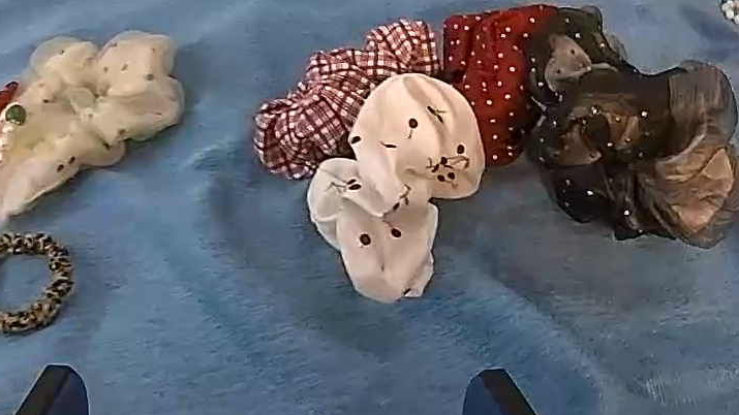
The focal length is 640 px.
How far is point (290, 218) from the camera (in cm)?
27.3
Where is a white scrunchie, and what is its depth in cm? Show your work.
Position in the image: (414, 135)
Edges: (347, 274), (446, 84)
Span in the image = sqrt((446 - 347)**2 + (274 - 84)**2) = 214 px
Actual span ~ 7.4 cm
Depth = focal length * actual span / span in the image = 640 * 7.4 / 214 = 22.1 cm
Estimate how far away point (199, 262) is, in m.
0.265
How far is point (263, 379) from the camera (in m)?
0.222
